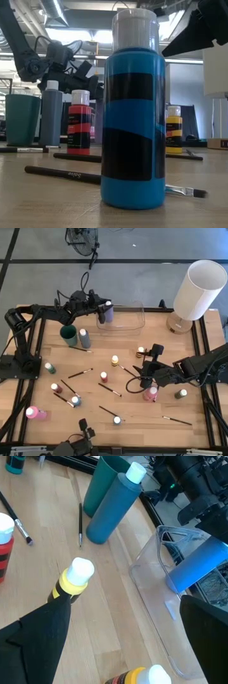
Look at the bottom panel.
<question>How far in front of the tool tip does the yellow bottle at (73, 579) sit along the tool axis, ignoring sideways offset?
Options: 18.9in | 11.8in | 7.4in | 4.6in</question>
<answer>4.6in</answer>
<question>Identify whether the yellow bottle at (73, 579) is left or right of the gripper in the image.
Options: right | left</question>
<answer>left</answer>
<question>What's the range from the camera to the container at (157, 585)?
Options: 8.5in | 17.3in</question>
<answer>17.3in</answer>
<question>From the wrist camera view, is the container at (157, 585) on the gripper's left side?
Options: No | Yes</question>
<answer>No</answer>
